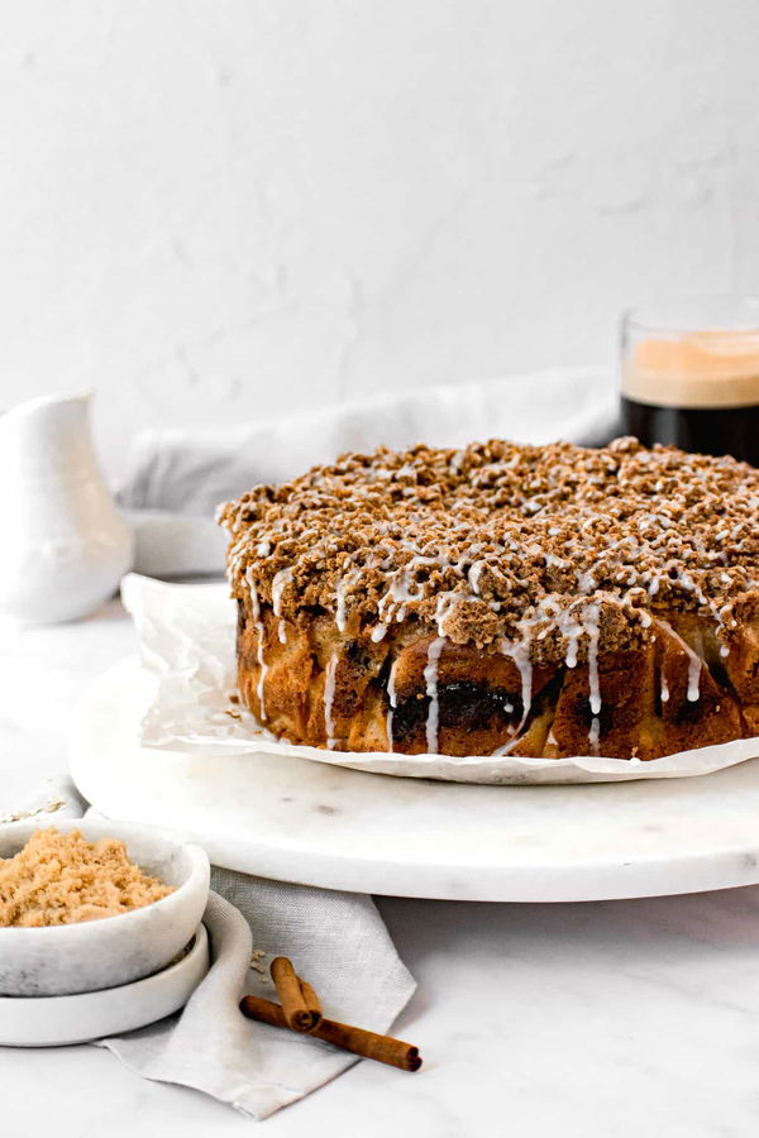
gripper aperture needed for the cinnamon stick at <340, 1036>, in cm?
About 0.9 centimetres across.
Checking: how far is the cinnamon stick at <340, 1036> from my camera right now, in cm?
It's roughly 84.8 centimetres from the lens.
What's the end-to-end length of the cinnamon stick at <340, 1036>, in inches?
My estimate is 2.9 inches.
